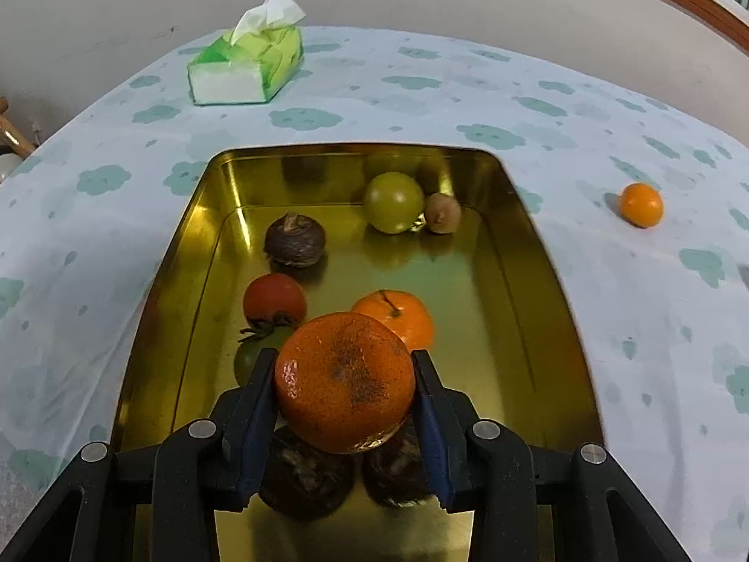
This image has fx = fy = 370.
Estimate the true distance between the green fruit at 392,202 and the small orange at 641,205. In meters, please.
0.209 meters
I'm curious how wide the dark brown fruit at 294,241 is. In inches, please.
1.4 inches
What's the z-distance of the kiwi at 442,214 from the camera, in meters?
0.215 meters
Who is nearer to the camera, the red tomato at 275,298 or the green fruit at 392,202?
the red tomato
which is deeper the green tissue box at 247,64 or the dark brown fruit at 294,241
the green tissue box
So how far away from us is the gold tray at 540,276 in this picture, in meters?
0.158 meters
